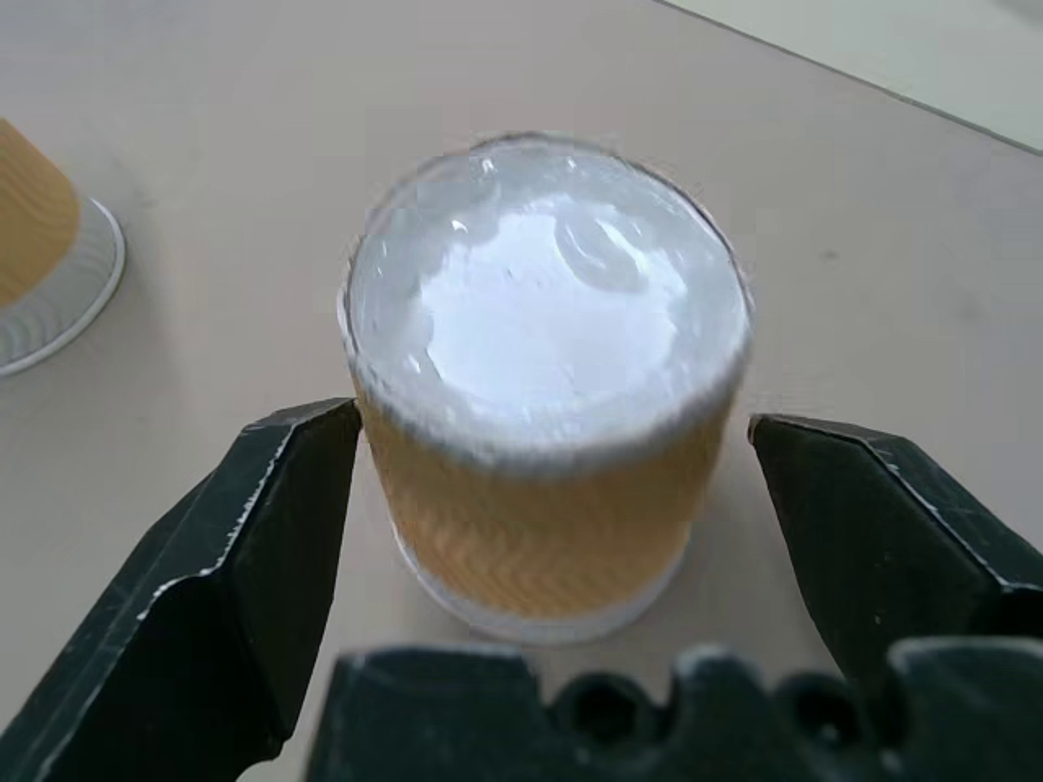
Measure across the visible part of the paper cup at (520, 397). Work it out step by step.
True span ≈ 9.4 cm
Endpoints: (453, 611), (599, 150)
Span in pixels = sqrt((599 - 453)^2 + (611 - 150)^2) = 484 px
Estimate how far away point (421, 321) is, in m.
0.097
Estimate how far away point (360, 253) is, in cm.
10.7
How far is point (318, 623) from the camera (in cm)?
7.8
